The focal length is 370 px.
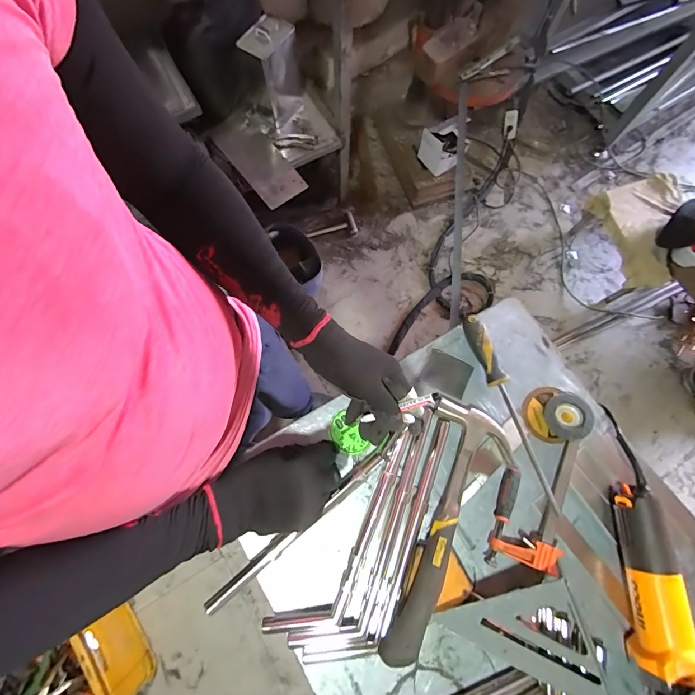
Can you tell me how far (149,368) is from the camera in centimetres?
28.1

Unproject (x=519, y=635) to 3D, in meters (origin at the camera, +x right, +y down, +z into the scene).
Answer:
(0.213, 0.359, 0.455)

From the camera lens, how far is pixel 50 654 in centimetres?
121.1

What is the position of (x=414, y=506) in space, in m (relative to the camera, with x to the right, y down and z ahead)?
(0.093, 0.220, 0.506)

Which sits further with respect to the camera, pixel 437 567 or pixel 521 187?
pixel 521 187

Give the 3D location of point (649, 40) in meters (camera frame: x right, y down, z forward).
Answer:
(1.519, -1.547, 1.840)

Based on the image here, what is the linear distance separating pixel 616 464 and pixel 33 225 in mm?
698

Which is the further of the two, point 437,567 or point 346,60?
point 346,60

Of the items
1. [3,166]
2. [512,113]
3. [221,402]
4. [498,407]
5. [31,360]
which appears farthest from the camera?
[512,113]

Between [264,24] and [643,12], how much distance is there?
197.4cm

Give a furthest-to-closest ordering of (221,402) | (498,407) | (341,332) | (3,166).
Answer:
(498,407), (341,332), (221,402), (3,166)

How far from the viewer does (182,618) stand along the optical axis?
4.347 feet

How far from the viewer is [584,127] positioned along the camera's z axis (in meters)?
1.77

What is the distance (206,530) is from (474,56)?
4.876 feet

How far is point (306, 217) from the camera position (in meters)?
1.70

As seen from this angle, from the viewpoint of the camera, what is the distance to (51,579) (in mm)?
323

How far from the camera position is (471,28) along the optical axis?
1.14m

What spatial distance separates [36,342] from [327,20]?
2347mm

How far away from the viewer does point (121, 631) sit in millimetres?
1203

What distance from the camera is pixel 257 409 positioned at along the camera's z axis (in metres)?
0.52

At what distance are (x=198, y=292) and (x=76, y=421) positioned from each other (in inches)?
6.87

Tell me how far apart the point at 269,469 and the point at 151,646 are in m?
1.36

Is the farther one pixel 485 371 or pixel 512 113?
pixel 512 113
